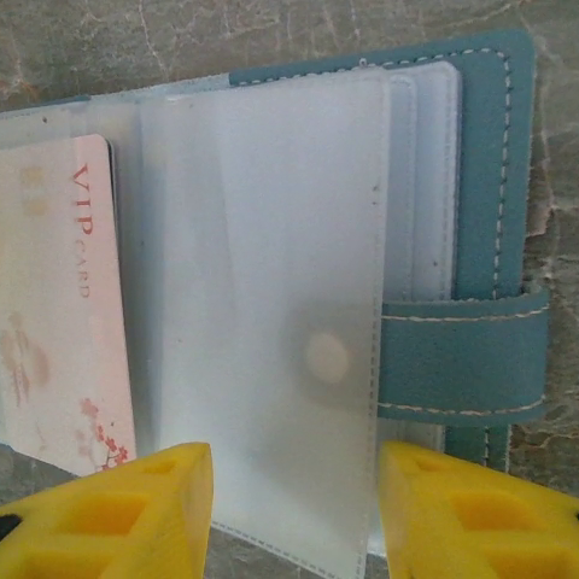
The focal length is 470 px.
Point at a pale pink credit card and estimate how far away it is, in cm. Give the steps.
Location: (42, 235)
Opposite edges: (36, 145), (65, 469)
Size in the image = √((65 − 36)² + (469 − 145)²) = 325 px
Real size ≈ 8.5 cm
Distance = focal length × real size ÷ size in the image = 470 × 8.5 ÷ 325 = 12.3 cm
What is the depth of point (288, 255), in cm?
9.2
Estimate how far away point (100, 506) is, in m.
0.071
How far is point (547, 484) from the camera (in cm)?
8.8
